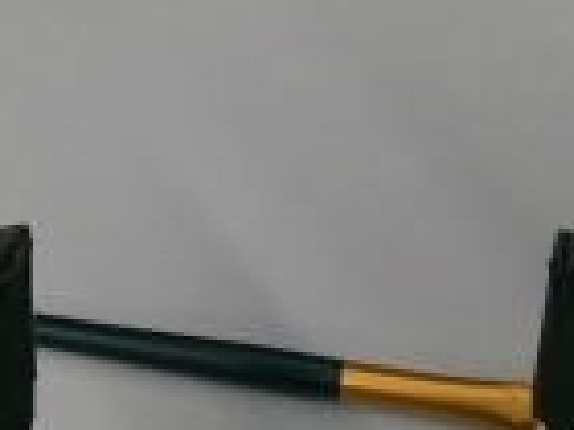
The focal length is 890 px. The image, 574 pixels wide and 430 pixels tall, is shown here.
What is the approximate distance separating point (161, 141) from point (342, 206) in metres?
0.045

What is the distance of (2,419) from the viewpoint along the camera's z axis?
0.081 metres

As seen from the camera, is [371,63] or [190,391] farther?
[371,63]

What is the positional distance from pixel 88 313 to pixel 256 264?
37mm

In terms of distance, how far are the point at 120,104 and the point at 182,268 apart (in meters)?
0.047

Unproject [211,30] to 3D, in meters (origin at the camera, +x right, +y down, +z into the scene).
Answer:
(-0.019, -0.046, 0.221)

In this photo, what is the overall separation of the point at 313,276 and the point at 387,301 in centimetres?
1.6

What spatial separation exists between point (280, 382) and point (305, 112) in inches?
2.59

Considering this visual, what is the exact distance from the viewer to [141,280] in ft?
0.616

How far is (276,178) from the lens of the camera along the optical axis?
198 mm

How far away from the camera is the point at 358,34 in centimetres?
21.6

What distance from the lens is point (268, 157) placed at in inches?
7.92

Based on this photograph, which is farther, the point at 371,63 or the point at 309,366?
the point at 371,63

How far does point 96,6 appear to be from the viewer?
0.227 meters

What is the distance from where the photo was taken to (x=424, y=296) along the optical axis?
183 millimetres

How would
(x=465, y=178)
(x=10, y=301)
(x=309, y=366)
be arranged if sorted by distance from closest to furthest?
1. (x=10, y=301)
2. (x=309, y=366)
3. (x=465, y=178)

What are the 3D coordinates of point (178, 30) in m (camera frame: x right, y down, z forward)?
(-0.027, -0.046, 0.221)

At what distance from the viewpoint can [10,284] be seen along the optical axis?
0.279 feet

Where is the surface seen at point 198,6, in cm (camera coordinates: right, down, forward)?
(-2.3, -5.3, 22.4)

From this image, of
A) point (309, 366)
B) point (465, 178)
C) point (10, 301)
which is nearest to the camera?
point (10, 301)

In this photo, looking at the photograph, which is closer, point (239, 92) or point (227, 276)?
point (227, 276)

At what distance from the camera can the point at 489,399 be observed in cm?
16.7

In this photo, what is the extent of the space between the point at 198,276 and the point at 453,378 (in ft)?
0.182
